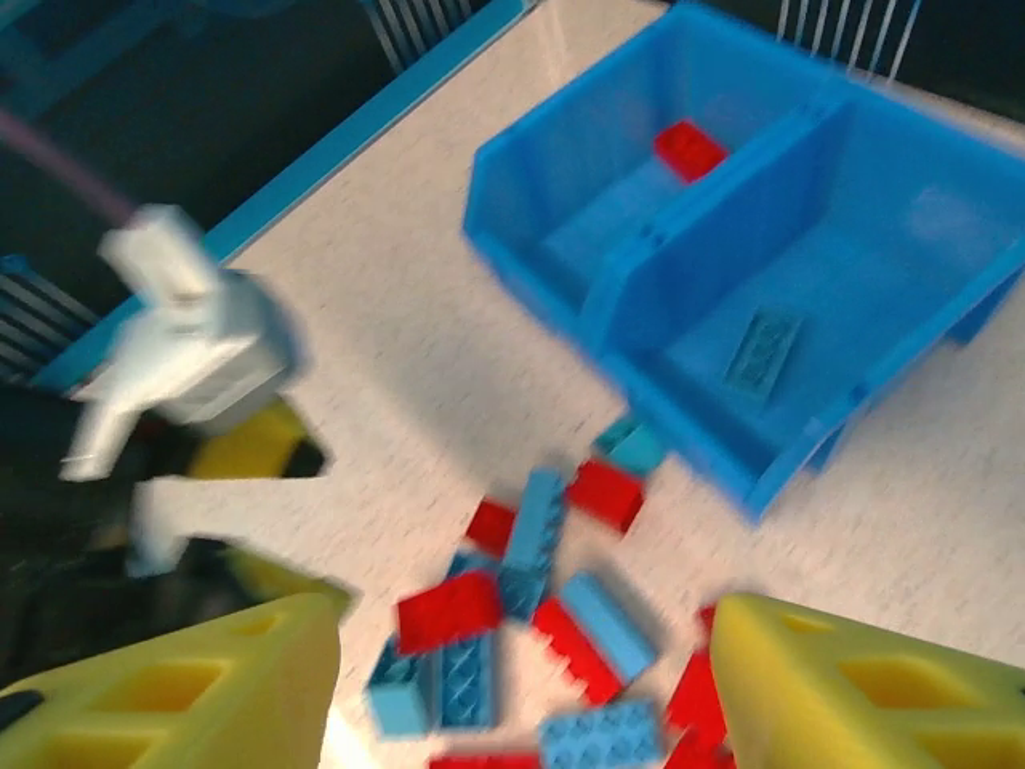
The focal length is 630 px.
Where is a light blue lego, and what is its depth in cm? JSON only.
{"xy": [596, 612], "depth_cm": 36.5}
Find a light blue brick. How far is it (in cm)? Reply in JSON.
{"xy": [401, 689], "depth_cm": 36.4}
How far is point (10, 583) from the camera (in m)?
0.192
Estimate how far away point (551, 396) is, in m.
0.473
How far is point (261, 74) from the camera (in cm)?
62.1
